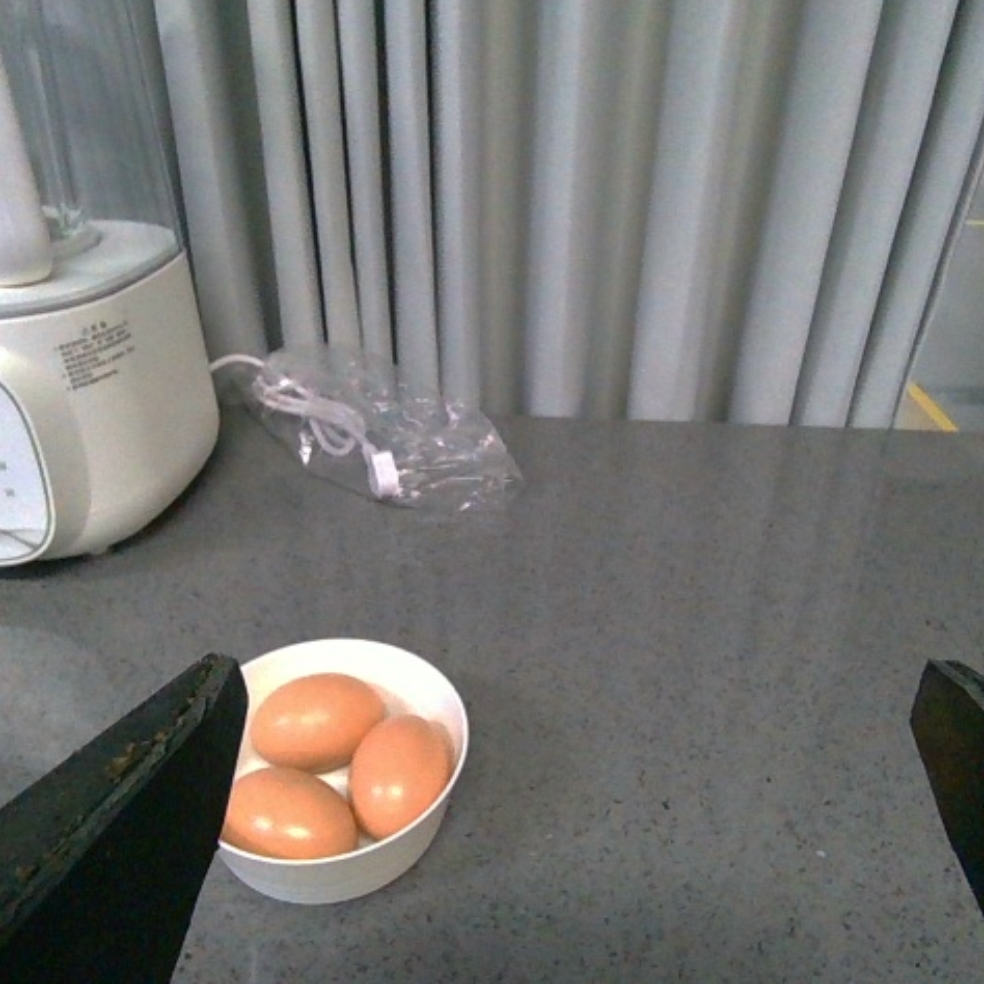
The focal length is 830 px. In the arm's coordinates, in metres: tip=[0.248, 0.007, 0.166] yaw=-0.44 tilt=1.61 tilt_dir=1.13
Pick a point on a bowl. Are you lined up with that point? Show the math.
Bowl: at (410, 684)
Where the gripper would land, going straight down: below the picture
Offset right in the picture ≈ -0.051 m
Offset up in the picture ≈ 0.219 m
Picture right, in the arm's axes = (cos(yaw), sin(yaw)) = (cos(-0.44), sin(-0.44)) = (0.905, -0.426)
Picture up, in the arm's axes = (-sin(yaw), cos(yaw)) = (0.426, 0.905)
Move = offset right · picture right + offset up · picture up = -0.051 · (0.905, -0.426) + 0.219 · (0.426, 0.905) = (0.047, 0.220) m
Target = tip + move = (0.248, 0.007) + (0.047, 0.220) = (0.295, 0.227) m
Distance to move = √(0.047² + 0.220²) = 0.225 m
Lined up (within 0.02 m)? 0.225 ≥ 0.02, so no
